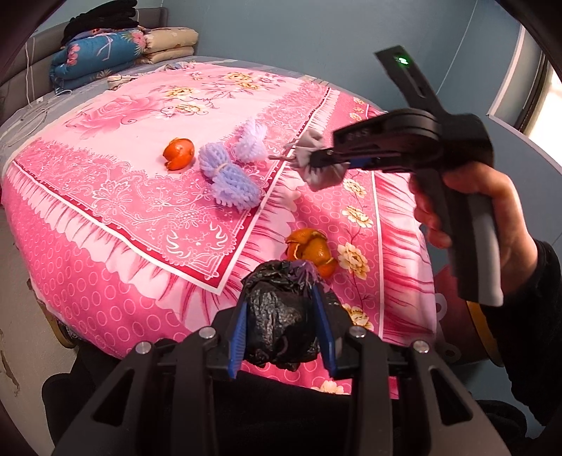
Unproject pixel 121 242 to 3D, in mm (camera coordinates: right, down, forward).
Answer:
(-177, 5, 192)

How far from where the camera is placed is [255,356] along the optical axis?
9.7 cm

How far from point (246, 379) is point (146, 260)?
0.500 feet

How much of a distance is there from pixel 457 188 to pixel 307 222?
20.0 centimetres

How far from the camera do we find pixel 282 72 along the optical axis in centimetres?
121.4

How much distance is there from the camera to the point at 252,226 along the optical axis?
10.18 inches

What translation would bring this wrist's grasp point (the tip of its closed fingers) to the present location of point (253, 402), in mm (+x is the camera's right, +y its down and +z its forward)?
(-22, 96, 4)

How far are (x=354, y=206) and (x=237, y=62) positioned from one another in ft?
5.380

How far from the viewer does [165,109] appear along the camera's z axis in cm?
44.2

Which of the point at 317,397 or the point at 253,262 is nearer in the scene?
the point at 317,397

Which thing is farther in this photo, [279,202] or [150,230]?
[279,202]

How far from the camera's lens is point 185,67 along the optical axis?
77.8 cm

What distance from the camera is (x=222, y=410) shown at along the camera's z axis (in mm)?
125

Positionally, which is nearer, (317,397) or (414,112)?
(414,112)

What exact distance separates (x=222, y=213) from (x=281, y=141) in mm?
255

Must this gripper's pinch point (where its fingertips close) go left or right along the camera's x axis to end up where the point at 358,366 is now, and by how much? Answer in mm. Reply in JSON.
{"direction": "right", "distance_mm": 27}

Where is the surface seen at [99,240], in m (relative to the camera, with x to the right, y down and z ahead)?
(-0.209, 0.002, 0.184)

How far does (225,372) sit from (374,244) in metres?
0.284

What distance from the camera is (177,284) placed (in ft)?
0.618

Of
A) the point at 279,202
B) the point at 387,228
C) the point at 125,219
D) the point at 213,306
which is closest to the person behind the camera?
the point at 213,306

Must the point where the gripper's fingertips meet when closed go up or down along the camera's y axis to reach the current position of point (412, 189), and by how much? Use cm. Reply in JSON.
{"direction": "up", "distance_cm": 7.5}

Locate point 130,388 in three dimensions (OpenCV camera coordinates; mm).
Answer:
(-53, 52, 48)

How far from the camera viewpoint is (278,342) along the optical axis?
9.9cm

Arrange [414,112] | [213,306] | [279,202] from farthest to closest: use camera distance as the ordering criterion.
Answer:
[279,202], [213,306], [414,112]

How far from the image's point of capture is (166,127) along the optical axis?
38.2 centimetres

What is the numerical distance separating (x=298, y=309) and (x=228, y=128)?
0.440 m

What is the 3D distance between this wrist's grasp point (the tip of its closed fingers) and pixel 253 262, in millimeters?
100
